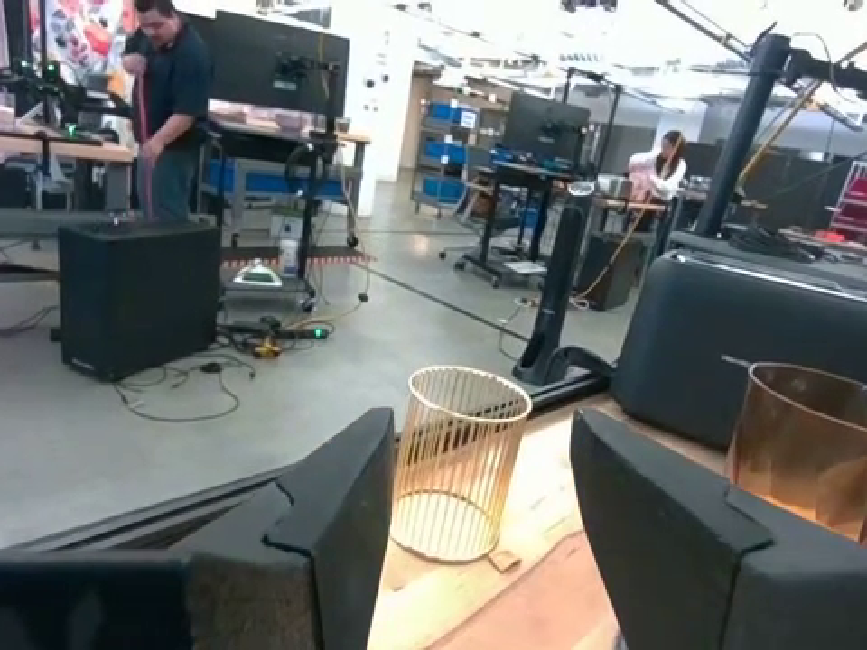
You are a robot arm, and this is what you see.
- How much lateral travel brings the tool tip in line with the amber tumbler @ (837, 445) in centimeters? A rough figure will do. Write numbers in words.
- right seventeen centimetres
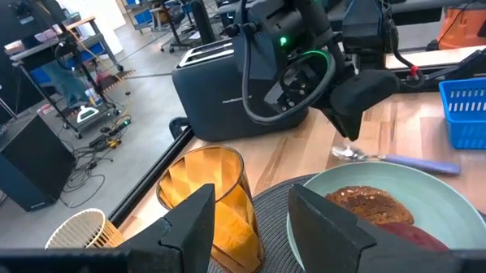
- How much lateral travel brings the tool tip in line with the pale-green plate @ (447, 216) in centimeters? A rough figure will do. Write numbers in words.
- right twenty-three centimetres
